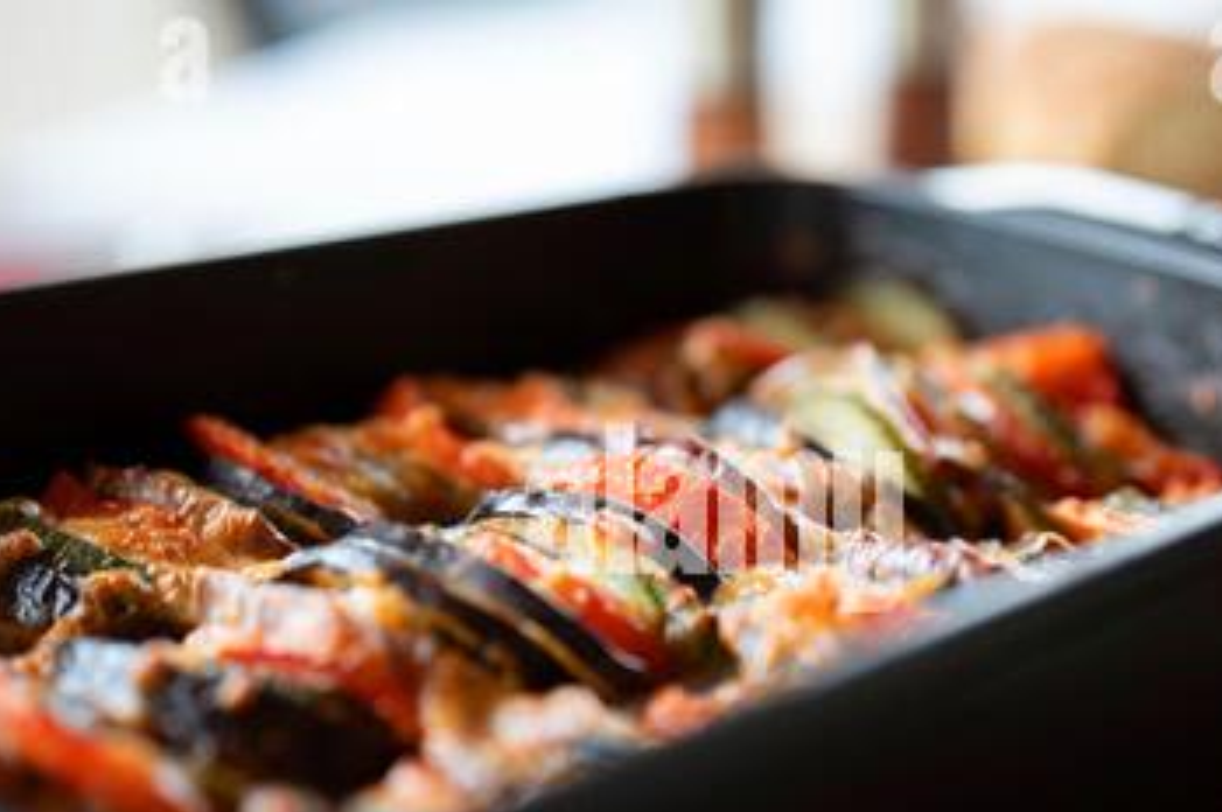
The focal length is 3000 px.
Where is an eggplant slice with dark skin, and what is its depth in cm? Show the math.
Location: (477, 607)
Edge pixels: (295, 554), (642, 687)
Apparent size = sqrt((642 - 295)**2 + (687 - 554)**2) = 372 px
Actual size ~ 6.1 cm
Depth = focal length * actual size / apparent size = 3000 * 6.1 / 372 = 49.2 cm
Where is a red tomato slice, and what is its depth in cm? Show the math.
Location: (579, 600)
Edge pixels: (474, 537), (674, 666)
Apparent size = sqrt((674 - 474)**2 + (666 - 537)**2) = 238 px
Actual size ~ 4.1 cm
Depth = focal length * actual size / apparent size = 3000 * 4.1 / 238 = 51.7 cm
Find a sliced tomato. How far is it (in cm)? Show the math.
Location: (684, 502)
Edge pixels: (544, 474), (793, 547)
Apparent size = sqrt((793 - 544)**2 + (547 - 474)**2) = 259 px
Actual size ~ 4.8 cm
Depth = focal length * actual size / apparent size = 3000 * 4.8 / 259 = 55.6 cm
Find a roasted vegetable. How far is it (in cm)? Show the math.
Location: (229, 719)
Edge pixels: (54, 670), (393, 761)
Apparent size = sqrt((393 - 54)**2 + (761 - 670)**2) = 351 px
Actual size ~ 5.6 cm
Depth = focal length * actual size / apparent size = 3000 * 5.6 / 351 = 47.9 cm
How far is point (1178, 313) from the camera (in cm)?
67.7
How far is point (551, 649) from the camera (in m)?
0.49
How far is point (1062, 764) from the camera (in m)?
0.49
